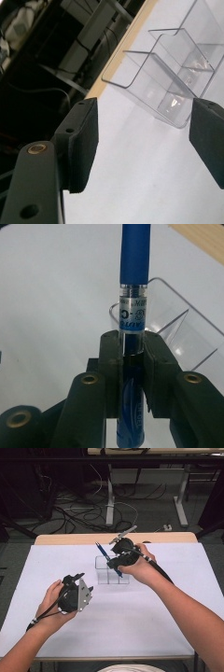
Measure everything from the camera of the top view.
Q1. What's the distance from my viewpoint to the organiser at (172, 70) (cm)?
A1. 19.9 centimetres.

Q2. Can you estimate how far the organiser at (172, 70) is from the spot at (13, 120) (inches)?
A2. Best guess: 63.2 inches.

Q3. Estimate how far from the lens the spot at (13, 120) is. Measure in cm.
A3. It's 159.1 centimetres away.

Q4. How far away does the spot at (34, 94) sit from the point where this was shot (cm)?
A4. 178.0 centimetres or so.

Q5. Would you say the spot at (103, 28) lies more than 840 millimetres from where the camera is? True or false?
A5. true

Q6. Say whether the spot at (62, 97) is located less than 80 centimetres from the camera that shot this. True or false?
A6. false

